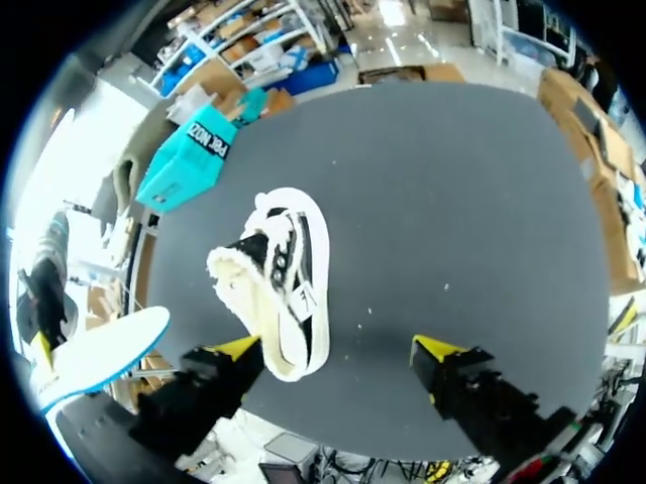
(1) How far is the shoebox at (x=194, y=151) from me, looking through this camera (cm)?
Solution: ~38.1 centimeters.
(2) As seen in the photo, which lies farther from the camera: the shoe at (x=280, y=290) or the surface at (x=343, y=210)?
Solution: The surface at (x=343, y=210).
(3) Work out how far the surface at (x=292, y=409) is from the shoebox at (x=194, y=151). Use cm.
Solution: ~57.5 centimeters.
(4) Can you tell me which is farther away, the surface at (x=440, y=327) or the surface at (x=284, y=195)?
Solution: The surface at (x=284, y=195).
